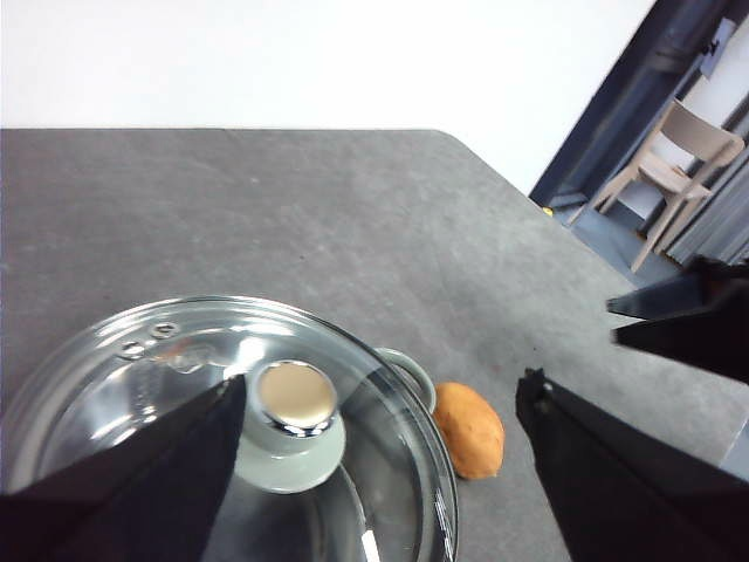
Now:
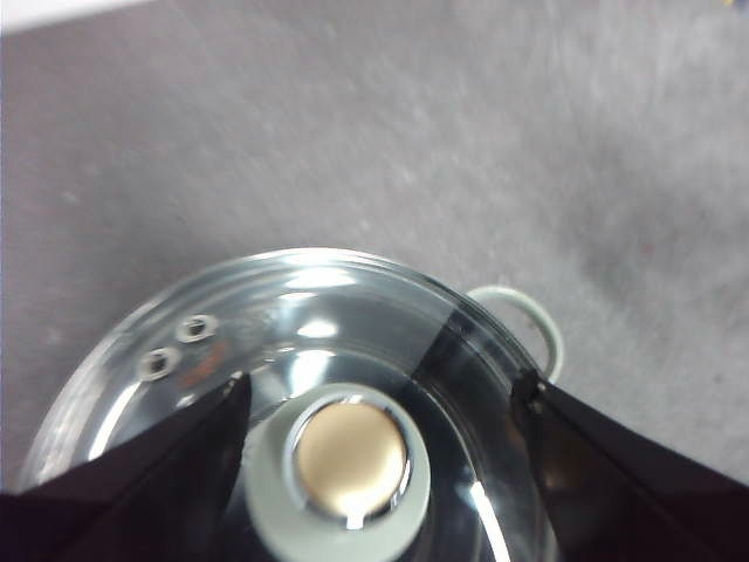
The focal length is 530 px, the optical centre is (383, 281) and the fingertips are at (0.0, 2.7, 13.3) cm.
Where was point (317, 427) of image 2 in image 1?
[274, 375]
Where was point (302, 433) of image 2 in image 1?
[263, 377]
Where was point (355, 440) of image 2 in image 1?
[301, 386]
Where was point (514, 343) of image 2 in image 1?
[409, 388]
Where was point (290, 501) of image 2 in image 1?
[255, 419]
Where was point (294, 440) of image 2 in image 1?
[257, 381]
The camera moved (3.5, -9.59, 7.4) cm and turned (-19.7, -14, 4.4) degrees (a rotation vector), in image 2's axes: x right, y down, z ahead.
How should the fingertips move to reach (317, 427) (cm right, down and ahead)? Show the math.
In image 1: (274, 375)
Lens distortion: small
Without the rotation = (274, 375) rotated by (19.7, 14, -4.4) degrees = (407, 193)
Disparity in y = 193 − 427 = -234 px
Pixels from centre = 193 − 281 = -88 px
Depth = (focal length × move down − pixels from centre × move ahead) / disparity = (530 × (-9.59) − (-88) × 7.4) / (-234) = (-5082.7 − (-651.2)) / (-234) = -4431.5 / (-234) = 18.9 cm
Right of the camera = (x − centre x) × depth / focal length = (317 − 383) × 18.9 / 530 = -2.4 cm
Down from the camera = (y − centre y) × depth / focal length = (427 − 281) × 18.9 / 530 = 5.2 cm
Offset = (right, down, depth) − fingertips = (-2.4, 5.2, 18.9) − (0.0, 2.7, 13.3) = (-2.4, 2.5, 5.6) cm
Is that point where the fingertips would close? no
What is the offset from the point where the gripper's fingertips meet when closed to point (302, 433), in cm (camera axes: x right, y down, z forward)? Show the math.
In image 1: (263, 377)
Lens distortion: small
Without the rotation = (263, 377) rotated by (19.7, 14, -4.4) degrees = (396, 196)
Disparity in y = 196 − 433 = -237 px
Pixels from centre = 196 − 281 = -85 px
Depth = (focal length × move down − pixels from centre × move ahead) / disparity = (530 × (-9.59) − (-85) × 7.4) / (-237) = (-5082.7 − (-629)) / (-237) = -4453.7 / (-237) = 18.8 cm
Right of the camera = (x − centre x) × depth / focal length = (302 − 383) × 18.8 / 530 = -2.9 cm
Down from the camera = (y − centre y) × depth / focal length = (433 − 281) × 18.8 / 530 = 5.4 cm
Offset = (right, down, depth) − fingertips = (-2.9, 5.4, 18.8) − (0.0, 2.7, 13.3) = (-2.9, 2.7, 5.5) cm
Is that point where the fingertips would close? no
